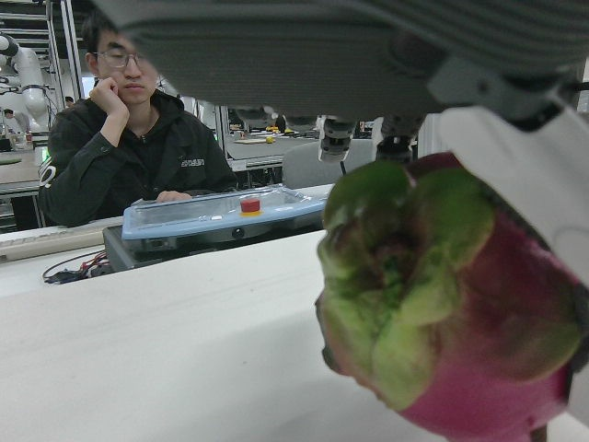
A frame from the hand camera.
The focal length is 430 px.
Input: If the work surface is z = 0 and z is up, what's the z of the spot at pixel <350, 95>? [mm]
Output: 165 millimetres.
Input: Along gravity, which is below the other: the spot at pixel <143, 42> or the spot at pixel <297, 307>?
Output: The spot at pixel <297, 307>.
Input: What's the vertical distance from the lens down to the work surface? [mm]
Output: 163 millimetres.
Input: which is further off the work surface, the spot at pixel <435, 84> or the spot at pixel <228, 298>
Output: The spot at pixel <435, 84>.
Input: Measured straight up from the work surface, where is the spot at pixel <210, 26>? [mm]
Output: 177 millimetres.
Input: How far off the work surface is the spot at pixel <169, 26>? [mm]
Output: 178 millimetres.
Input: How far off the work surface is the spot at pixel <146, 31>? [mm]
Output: 178 millimetres.
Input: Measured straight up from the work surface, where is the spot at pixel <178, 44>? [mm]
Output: 175 millimetres.
